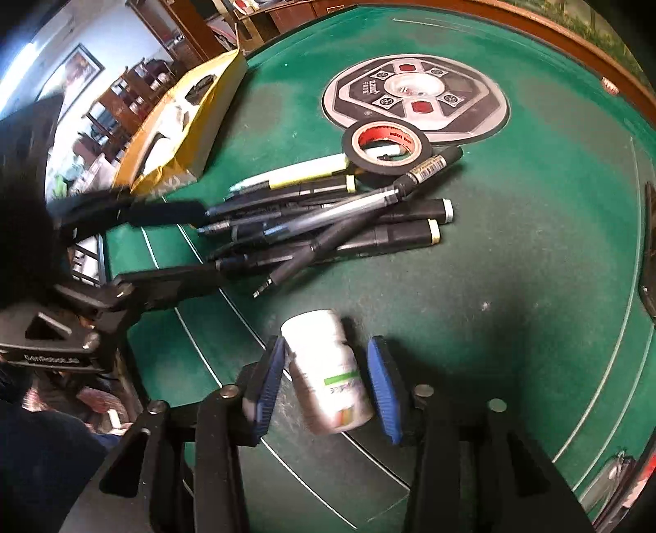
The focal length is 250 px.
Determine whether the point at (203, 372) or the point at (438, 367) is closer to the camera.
The point at (438, 367)
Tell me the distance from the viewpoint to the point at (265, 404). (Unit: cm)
Approximately 7.8 cm
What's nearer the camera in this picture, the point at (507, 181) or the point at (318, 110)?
The point at (507, 181)
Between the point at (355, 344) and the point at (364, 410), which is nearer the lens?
The point at (364, 410)
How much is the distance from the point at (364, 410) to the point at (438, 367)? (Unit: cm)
Approximately 4.8 cm
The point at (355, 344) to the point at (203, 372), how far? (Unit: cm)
Approximately 11.2 cm
